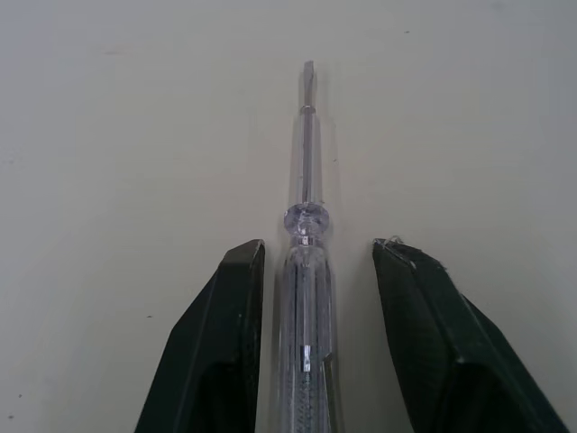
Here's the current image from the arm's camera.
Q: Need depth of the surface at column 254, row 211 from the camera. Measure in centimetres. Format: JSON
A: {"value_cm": 11.2}
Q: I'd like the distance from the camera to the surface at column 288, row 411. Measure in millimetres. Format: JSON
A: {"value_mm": 82}
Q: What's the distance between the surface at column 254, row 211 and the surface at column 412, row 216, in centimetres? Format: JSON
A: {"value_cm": 4.9}
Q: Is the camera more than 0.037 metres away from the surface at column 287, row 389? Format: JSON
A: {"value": true}
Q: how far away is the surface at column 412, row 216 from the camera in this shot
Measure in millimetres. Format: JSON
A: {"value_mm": 108}
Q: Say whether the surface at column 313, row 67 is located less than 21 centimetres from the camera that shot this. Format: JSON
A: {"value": true}
